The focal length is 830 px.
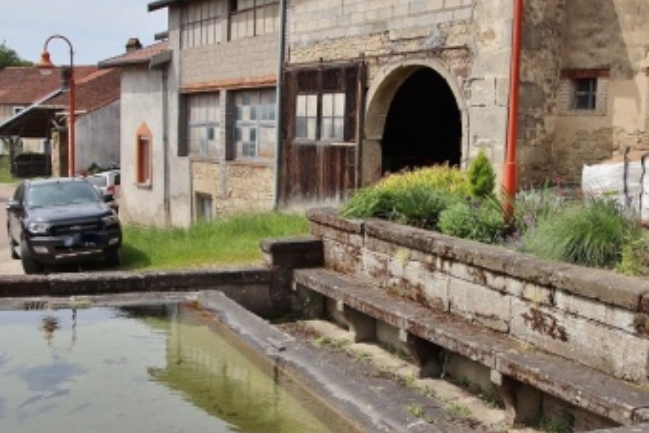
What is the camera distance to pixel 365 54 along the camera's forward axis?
47.9 feet

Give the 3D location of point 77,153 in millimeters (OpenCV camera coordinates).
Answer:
(-10629, -2691, 36890)

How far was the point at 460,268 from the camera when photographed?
25.5ft

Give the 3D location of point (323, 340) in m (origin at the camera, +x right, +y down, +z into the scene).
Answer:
(-0.01, 1.35, 9.01)

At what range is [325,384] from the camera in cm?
550

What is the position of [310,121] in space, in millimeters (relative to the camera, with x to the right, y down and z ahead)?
(-263, -1836, 16215)

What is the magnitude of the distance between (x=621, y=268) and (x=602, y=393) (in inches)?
53.4

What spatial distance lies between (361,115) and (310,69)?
2143 millimetres

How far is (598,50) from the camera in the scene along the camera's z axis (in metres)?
12.2

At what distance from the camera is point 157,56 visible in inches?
876

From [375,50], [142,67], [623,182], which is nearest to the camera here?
[623,182]

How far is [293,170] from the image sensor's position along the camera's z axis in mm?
16746

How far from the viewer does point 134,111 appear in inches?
968

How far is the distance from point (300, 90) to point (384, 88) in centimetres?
265

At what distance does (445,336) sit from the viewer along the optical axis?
7233 mm

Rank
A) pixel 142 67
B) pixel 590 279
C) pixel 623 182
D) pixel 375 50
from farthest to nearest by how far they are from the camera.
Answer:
pixel 142 67, pixel 375 50, pixel 623 182, pixel 590 279

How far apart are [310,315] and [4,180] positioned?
125 ft

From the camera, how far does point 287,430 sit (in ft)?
17.3

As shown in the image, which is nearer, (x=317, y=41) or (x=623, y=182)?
(x=623, y=182)

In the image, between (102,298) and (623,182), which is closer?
(102,298)

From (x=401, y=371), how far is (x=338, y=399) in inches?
112

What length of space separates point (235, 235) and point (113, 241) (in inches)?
73.6

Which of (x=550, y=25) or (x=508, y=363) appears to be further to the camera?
(x=550, y=25)
